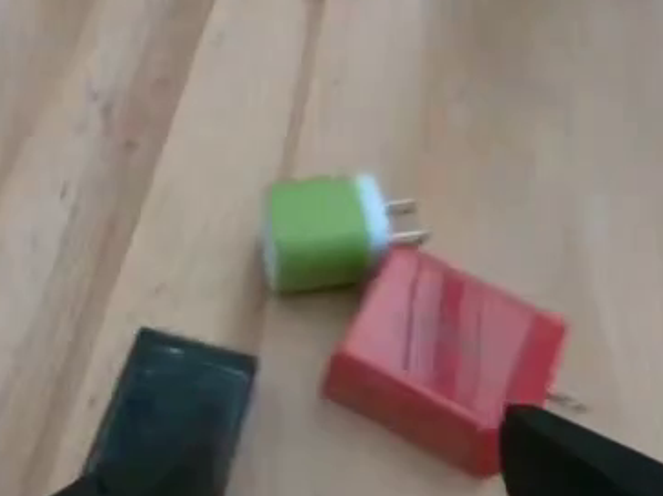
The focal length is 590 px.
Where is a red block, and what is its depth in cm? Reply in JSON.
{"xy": [446, 358], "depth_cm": 15.5}
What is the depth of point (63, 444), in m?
0.158
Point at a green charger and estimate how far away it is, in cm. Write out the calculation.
Position in the image: (326, 236)
Edge pixels: (336, 176), (348, 286)
Apparent span = √((348 - 336)² + (286 - 176)²) = 111 px
Actual span ≈ 3.3 cm
Depth = focal length × actual span / apparent span = 590 × 3.3 / 111 = 17.5 cm
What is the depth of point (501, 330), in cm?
16.1
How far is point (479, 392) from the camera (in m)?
0.151
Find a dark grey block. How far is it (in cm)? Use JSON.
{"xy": [174, 409], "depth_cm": 15.0}
